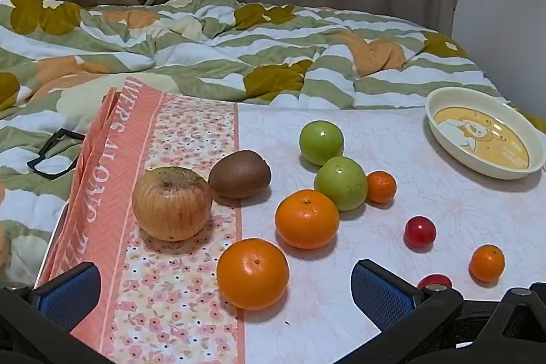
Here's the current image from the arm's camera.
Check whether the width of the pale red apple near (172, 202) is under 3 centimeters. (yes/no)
no
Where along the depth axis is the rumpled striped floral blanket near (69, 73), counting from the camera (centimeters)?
approx. 94.9 centimeters
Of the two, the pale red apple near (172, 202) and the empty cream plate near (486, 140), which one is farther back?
the empty cream plate
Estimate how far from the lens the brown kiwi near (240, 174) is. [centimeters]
approx. 39.5 centimeters
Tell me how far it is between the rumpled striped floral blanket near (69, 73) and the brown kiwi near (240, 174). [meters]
approx. 0.749 meters
